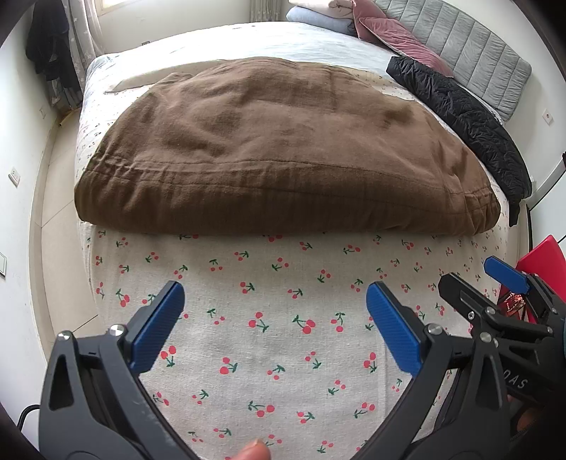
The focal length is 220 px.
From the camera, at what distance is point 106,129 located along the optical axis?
0.860 feet

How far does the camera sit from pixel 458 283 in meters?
0.09

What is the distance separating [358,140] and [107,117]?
0.44 m

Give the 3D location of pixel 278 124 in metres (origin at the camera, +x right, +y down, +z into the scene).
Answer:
(0.002, -0.104, 0.207)

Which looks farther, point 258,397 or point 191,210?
point 191,210

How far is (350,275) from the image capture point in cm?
17.7

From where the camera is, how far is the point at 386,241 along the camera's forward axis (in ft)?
0.65

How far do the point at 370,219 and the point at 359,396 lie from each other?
0.506 feet

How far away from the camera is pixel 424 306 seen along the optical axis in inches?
6.49

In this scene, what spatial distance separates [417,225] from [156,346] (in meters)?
0.24

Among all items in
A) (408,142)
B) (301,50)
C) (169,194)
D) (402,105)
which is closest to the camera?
(169,194)

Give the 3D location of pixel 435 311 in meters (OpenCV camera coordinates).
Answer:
(0.158, 0.085, 0.162)

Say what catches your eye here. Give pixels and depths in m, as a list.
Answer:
- large brown garment [276, 149]: 0.181 m
- cherry-print sheet [269, 326]: 0.149 m

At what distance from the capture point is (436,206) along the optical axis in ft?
0.60

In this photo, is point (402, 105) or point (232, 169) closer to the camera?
point (232, 169)

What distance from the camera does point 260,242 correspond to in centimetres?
18.4

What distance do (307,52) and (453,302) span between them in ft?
2.72

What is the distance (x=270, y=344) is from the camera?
14.3 cm
